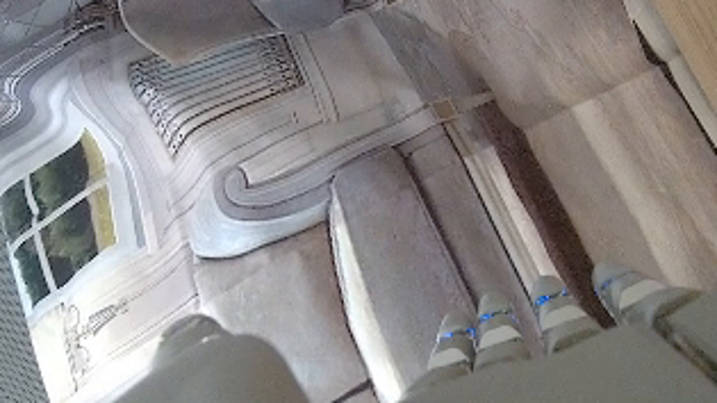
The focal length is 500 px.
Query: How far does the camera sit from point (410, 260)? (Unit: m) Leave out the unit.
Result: 0.487
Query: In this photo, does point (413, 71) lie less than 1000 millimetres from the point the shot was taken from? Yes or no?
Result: Yes.
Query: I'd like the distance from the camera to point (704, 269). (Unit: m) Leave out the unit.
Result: 0.448
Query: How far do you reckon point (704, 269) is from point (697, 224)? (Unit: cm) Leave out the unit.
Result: 4.2
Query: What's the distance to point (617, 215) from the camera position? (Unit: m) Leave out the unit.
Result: 0.471
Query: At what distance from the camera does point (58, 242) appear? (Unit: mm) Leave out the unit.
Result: 699
